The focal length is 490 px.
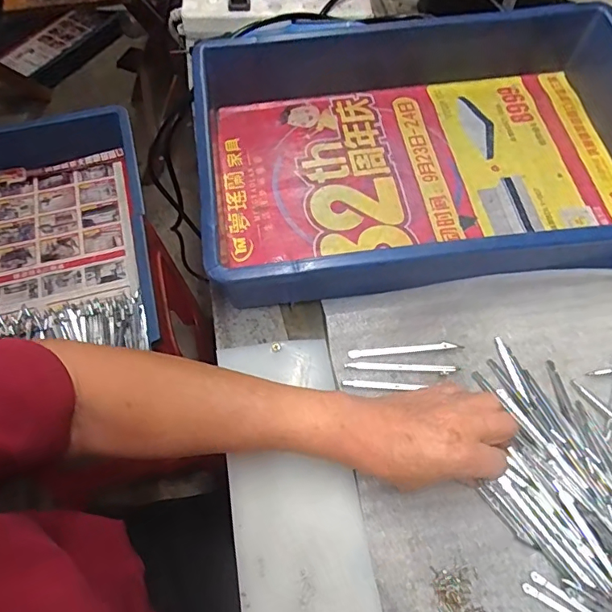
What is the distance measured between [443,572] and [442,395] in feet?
0.404

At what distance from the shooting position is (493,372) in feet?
1.347

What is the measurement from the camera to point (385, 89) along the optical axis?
1.844ft

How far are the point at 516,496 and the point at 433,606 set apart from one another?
0.099 meters

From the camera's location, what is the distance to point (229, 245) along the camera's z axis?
1.499 ft

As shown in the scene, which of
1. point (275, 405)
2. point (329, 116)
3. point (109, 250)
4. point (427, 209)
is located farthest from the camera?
point (109, 250)

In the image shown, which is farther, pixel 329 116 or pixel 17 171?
pixel 17 171

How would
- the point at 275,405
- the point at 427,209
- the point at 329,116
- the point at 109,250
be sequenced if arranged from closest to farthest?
the point at 275,405
the point at 427,209
the point at 329,116
the point at 109,250

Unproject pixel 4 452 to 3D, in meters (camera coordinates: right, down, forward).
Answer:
(-0.153, 0.074, 0.231)

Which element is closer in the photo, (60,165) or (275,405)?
(275,405)

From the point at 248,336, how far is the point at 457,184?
10.14 inches

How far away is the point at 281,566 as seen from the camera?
12.70 inches

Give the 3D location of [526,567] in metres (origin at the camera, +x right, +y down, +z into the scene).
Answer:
(0.153, 0.184, 0.339)

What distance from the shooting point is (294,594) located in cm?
31.6

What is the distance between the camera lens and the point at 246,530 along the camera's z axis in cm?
32.8

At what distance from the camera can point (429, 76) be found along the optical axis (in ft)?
1.853

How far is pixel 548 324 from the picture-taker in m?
0.436

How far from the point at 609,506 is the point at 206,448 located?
287 millimetres

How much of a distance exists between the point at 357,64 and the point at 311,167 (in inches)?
4.98

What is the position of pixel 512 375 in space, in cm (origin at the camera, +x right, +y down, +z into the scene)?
(16.8, 5.9, 40.8)

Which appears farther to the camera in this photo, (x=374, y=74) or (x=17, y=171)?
(x=17, y=171)

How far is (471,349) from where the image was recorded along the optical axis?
42.2 centimetres

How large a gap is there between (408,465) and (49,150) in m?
0.658
